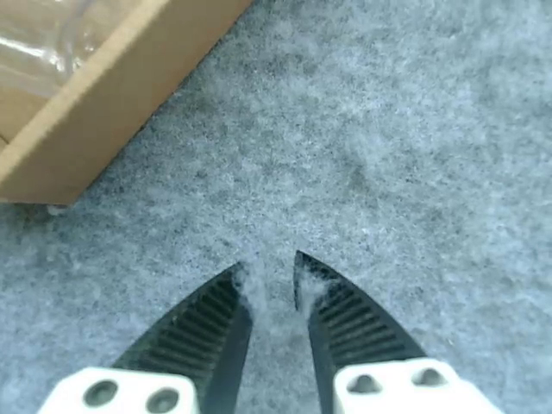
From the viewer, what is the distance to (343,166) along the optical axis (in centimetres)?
13.4

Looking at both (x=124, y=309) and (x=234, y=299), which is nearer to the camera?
(x=234, y=299)

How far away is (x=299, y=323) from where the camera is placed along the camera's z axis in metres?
0.13

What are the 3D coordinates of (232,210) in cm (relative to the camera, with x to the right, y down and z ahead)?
(-1.5, 0.2, 13.5)

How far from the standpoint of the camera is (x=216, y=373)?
85 millimetres

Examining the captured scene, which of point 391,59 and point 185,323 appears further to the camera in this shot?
point 391,59

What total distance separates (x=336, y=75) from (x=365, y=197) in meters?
0.04

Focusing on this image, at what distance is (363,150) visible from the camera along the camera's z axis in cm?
13.4

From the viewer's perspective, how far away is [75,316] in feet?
0.44

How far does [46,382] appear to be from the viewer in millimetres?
134

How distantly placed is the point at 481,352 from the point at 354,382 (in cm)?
7.4

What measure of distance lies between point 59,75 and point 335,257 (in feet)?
0.38

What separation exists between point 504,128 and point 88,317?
15.7 centimetres

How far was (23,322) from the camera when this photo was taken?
13.6 centimetres

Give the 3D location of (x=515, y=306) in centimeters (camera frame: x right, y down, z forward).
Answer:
(7.9, 3.3, 13.0)

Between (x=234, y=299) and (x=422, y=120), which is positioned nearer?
(x=234, y=299)

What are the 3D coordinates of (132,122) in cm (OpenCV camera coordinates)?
(-4.7, -2.7, 12.8)

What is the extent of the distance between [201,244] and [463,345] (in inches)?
3.70

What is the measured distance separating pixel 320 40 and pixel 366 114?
3.1 cm

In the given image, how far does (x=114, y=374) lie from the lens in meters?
0.07

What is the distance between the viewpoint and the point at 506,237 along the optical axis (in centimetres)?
13.1
